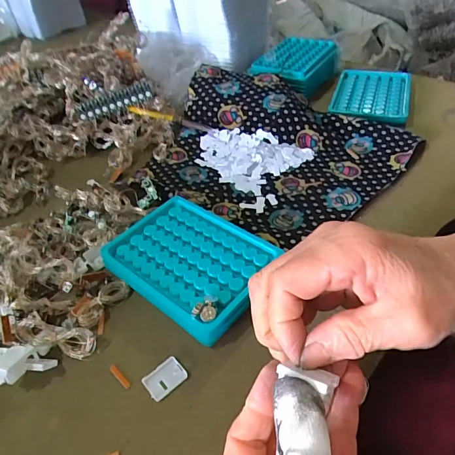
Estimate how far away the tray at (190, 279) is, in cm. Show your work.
Endpoints: (136, 222), (246, 309)
Actual span ~ 12.0 cm
Span in pixels = sqrt((246 - 136)**2 + (309 - 222)**2) = 140 px
Focal length ~ 390 px
Distance = focal length * actual span / span in pixels = 390 * 12.0 / 140 = 33.4 cm
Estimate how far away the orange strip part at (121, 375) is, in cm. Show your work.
Endpoints: (110, 366), (129, 388)
Actual span ~ 2.0 cm
Span in pixels = sqrt((129 - 110)**2 + (388 - 366)**2) = 29 px
Distance = focal length * actual span / span in pixels = 390 * 2.0 / 29 = 26.9 cm
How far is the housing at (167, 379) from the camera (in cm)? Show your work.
Endpoints: (148, 393), (182, 366)
Actual span ~ 3.0 cm
Span in pixels = sqrt((182 - 148)**2 + (393 - 366)**2) = 43 px
Distance = focal length * actual span / span in pixels = 390 * 3.0 / 43 = 27.2 cm
